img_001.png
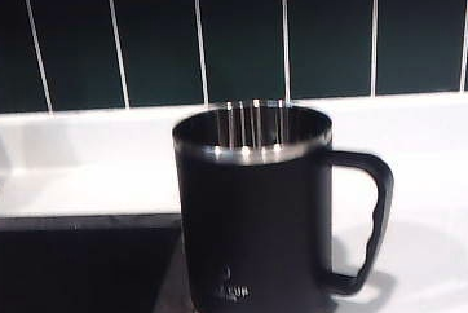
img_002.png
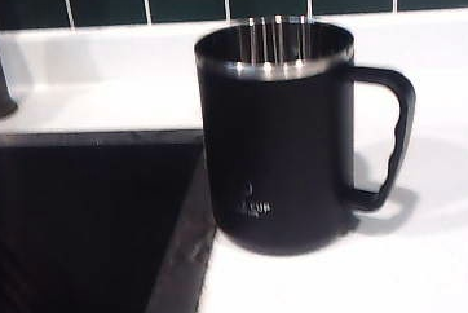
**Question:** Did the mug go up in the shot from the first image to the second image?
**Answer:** yes

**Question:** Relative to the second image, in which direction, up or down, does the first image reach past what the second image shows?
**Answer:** up

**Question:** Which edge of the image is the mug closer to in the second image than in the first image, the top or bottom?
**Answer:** top

